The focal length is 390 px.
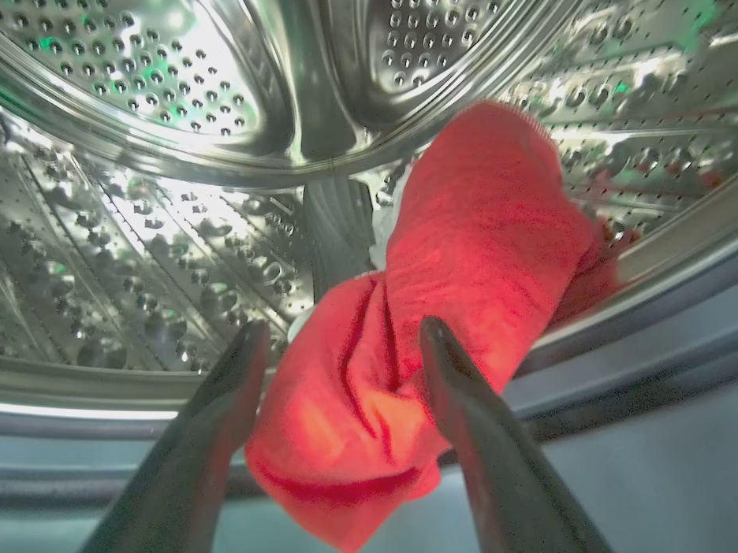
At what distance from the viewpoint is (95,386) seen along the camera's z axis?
6.34 inches

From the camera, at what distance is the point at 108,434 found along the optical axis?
5.89 inches

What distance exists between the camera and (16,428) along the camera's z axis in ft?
0.47

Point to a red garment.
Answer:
(486, 229)

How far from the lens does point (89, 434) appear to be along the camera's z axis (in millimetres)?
148

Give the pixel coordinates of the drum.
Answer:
(76,188)
